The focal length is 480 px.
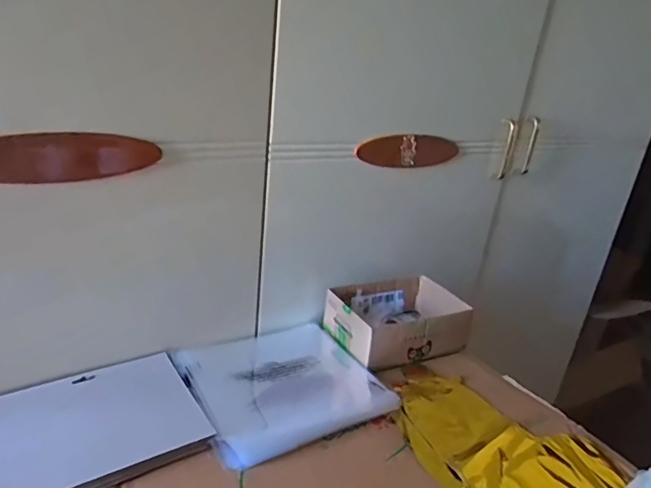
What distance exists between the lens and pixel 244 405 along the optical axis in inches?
22.18

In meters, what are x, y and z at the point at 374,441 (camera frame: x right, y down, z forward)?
(0.056, 0.225, 0.552)

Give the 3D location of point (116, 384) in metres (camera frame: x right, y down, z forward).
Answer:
(-0.247, 0.166, 0.572)

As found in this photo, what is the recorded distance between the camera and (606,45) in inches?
34.85

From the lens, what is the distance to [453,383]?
0.663 metres

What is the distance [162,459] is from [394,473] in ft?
0.787

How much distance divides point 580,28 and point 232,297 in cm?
77.7

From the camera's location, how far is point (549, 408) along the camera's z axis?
644 mm

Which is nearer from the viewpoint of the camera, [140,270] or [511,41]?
[140,270]

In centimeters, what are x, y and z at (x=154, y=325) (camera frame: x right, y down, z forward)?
(-25.2, 11.9, 71.3)

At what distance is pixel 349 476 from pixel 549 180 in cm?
87.6

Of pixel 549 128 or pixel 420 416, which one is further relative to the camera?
pixel 549 128

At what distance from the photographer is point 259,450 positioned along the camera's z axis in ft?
1.685

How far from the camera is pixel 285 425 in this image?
551 millimetres

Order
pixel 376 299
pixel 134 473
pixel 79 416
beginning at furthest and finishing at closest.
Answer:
pixel 376 299, pixel 79 416, pixel 134 473

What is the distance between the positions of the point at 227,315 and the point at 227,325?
0.049ft

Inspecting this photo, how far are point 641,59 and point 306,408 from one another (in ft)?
2.744

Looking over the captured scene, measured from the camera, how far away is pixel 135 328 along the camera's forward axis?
27.90 inches

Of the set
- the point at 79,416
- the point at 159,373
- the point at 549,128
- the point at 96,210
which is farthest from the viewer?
the point at 549,128

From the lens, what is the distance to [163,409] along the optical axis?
0.542 m

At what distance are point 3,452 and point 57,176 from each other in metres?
0.273

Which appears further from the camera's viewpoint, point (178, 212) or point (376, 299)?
point (376, 299)

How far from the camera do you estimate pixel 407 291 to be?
0.835m
